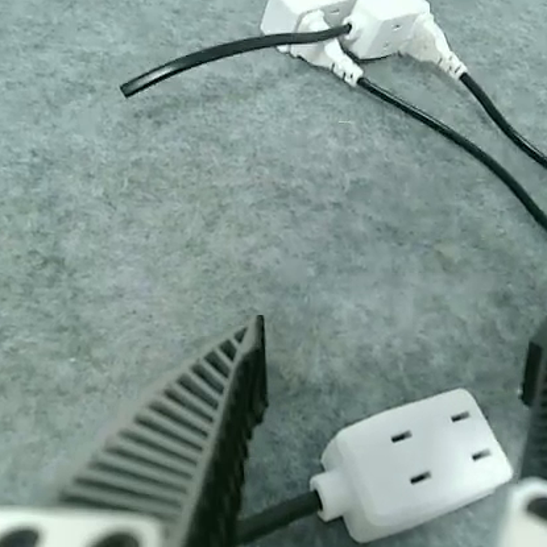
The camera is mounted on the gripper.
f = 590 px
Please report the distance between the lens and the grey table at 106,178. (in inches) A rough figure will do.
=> Roughly 9 in
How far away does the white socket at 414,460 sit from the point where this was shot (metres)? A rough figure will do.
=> Roughly 0.17 m
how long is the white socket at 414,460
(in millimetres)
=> Roughly 56 mm
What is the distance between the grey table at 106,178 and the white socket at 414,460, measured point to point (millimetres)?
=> Roughly 151 mm
